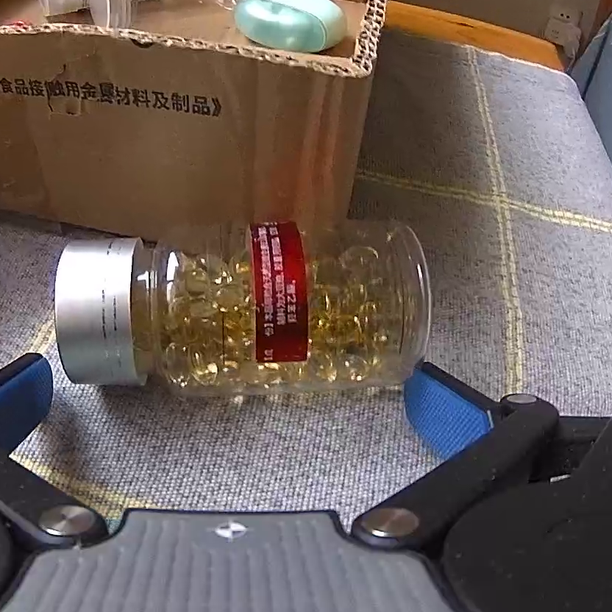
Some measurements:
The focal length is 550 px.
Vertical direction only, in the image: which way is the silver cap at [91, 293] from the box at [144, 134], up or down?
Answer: Down
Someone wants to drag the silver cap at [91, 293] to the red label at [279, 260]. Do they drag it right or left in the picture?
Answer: Right
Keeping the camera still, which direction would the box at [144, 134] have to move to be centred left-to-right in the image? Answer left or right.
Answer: Right
